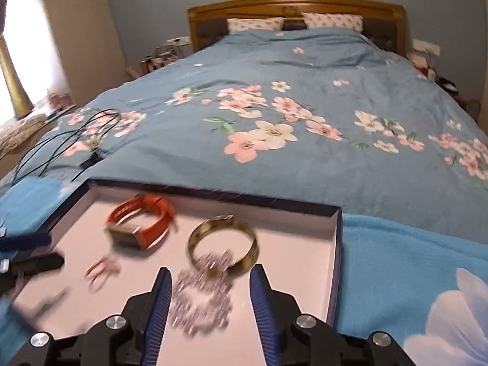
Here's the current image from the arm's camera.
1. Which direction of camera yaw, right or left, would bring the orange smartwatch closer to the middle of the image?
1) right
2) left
2
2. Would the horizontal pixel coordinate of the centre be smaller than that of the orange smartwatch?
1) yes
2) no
2
